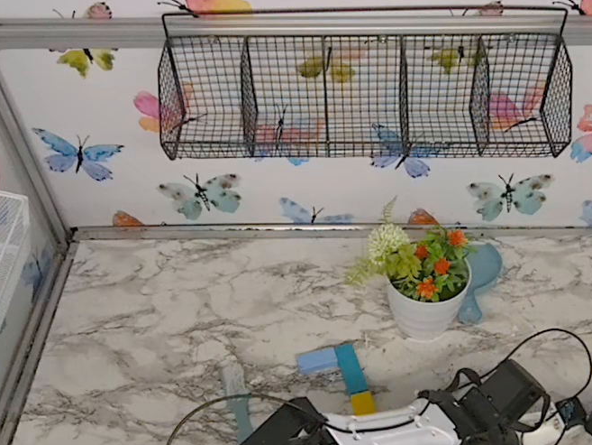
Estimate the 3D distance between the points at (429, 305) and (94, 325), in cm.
54.7
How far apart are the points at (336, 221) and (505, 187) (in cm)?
31.5
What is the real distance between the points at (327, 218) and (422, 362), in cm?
36.5
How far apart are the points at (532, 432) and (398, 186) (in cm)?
53.6
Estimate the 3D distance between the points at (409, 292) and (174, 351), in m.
0.385
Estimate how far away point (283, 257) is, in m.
1.206
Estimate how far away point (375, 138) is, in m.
1.124
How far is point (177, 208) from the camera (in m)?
1.242
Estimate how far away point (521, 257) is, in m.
1.206
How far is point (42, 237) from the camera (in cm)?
123.1
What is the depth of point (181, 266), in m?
1.192
